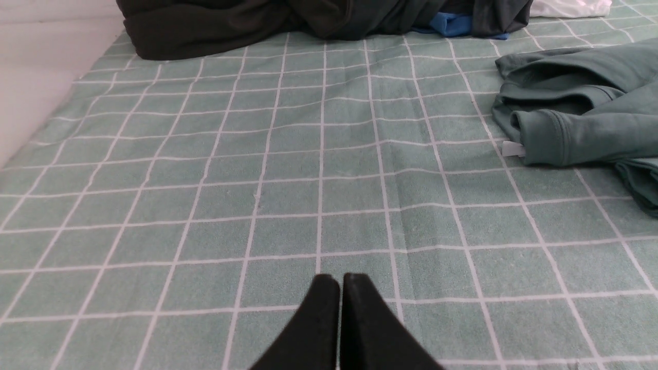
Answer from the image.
Locate the small white tag with one point. Answer: column 512, row 149
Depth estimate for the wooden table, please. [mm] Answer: No wooden table in view, so I can't say.
Which is the closer of the two, pixel column 423, row 143 or pixel column 247, row 115? Answer: pixel column 423, row 143
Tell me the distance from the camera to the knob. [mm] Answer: This image doesn't seem to have a knob in it.
